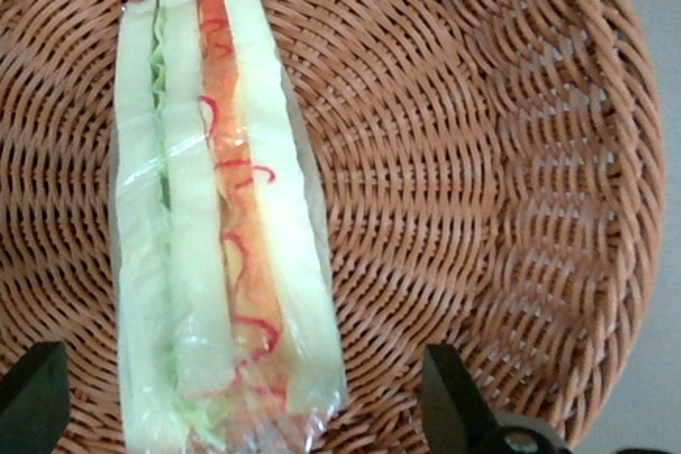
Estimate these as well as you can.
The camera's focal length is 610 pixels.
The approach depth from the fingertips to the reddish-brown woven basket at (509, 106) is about 7.3 cm.
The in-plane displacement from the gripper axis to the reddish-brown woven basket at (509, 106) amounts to 9.3 cm to the right and 6.2 cm up.
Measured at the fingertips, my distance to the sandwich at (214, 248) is 4.0 cm.
